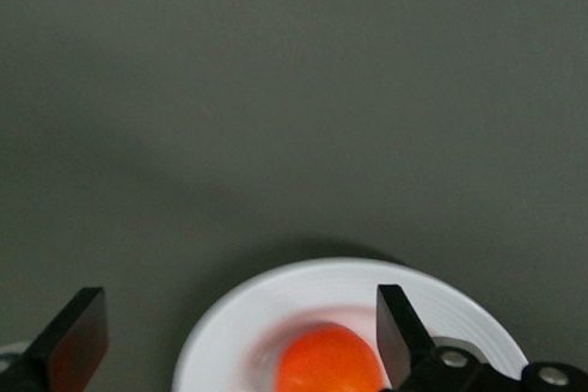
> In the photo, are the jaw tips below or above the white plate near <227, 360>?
The jaw tips appear above the white plate near <227, 360> in the photo.
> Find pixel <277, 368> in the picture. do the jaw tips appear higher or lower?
In the picture, the jaw tips appear higher than pixel <277, 368>.
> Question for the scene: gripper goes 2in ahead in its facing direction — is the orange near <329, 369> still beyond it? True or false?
true
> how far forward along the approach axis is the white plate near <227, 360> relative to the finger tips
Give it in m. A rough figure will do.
0.11m from the fingertips.
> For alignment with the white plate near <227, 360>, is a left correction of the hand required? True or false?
true
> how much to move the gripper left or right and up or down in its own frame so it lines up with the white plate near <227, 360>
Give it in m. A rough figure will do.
Go 0.02m to the left and 0.08m down.
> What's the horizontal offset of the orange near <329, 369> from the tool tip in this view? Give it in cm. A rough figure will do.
Looks like 4cm to the right.
